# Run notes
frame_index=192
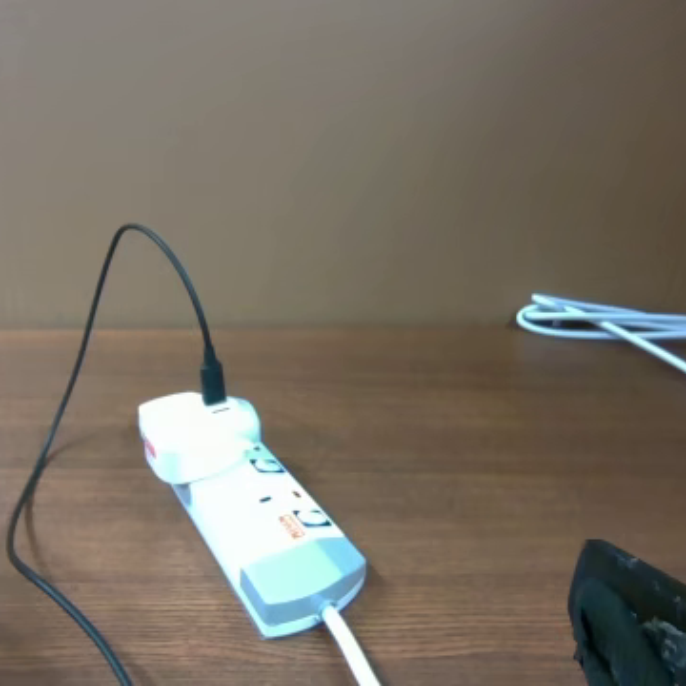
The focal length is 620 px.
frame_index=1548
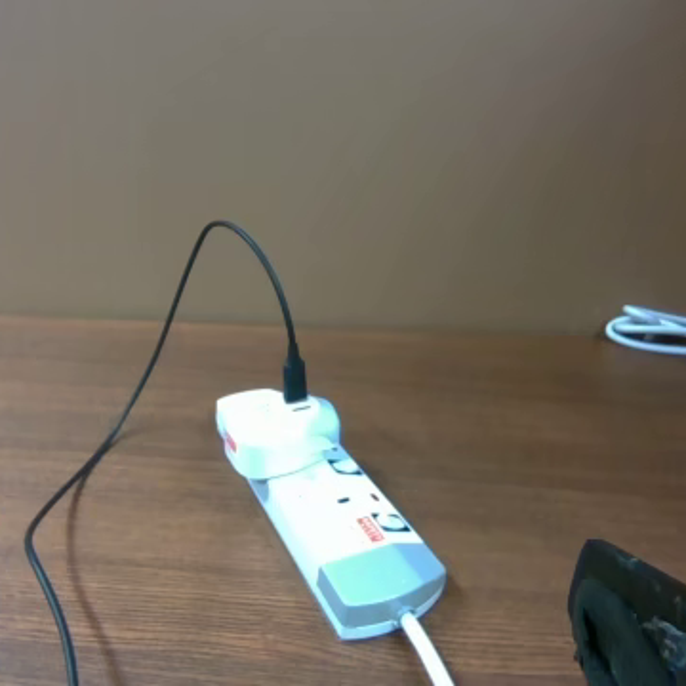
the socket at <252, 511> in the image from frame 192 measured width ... 6.6 centimeters
